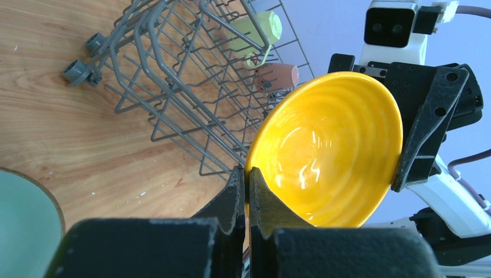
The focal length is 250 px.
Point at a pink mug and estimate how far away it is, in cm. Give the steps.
Position in the image: (277, 75)
Edges: (254, 77), (299, 77)
Size in pixels = 299 − 254 = 45 px
Physical size ≈ 11.6 cm
Distance = focal length × physical size ÷ size in pixels = 250 × 11.6 ÷ 45 = 64.4 cm
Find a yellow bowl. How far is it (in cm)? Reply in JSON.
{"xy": [326, 147], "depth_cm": 19.1}
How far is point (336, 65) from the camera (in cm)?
25.3
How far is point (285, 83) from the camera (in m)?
0.631
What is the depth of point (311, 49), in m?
0.842
